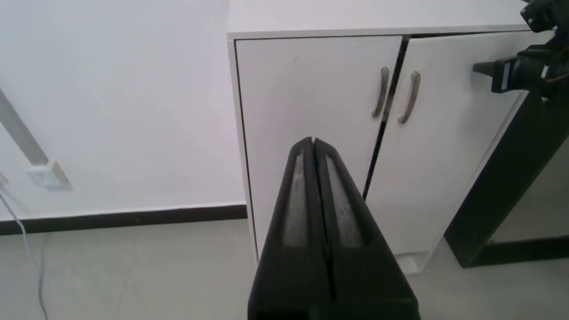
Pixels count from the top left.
<question>Along the viewing direction, how far away is the cabinet at (307,81) in inches? Roughly is fine. Tell me briefly.</question>
<answer>The cabinet at (307,81) appears at a camera distance of 18 inches.</answer>
<question>Along the viewing direction, how far away is the spot at (9,38) in inches? Roughly is fine. Tell me briefly.</question>
<answer>The spot at (9,38) appears at a camera distance of 24 inches.</answer>
<question>Along the viewing direction, how far away is the spot at (507,316) in inches? Roughly is fine. Tell me briefly.</question>
<answer>The spot at (507,316) appears at a camera distance of 34 inches.</answer>
<question>Along the viewing direction, how far away is the spot at (78,115) in inches? Roughly is fine. Tell me briefly.</question>
<answer>The spot at (78,115) appears at a camera distance of 29 inches.</answer>
<question>Along the viewing direction, how far away is the spot at (258,201) in inches? Roughly is fine. Tell me briefly.</question>
<answer>The spot at (258,201) appears at a camera distance of 24 inches.</answer>
<question>Along the viewing direction, how far away is the spot at (72,201) in inches? Roughly is fine. Tell me briefly.</question>
<answer>The spot at (72,201) appears at a camera distance of 37 inches.</answer>
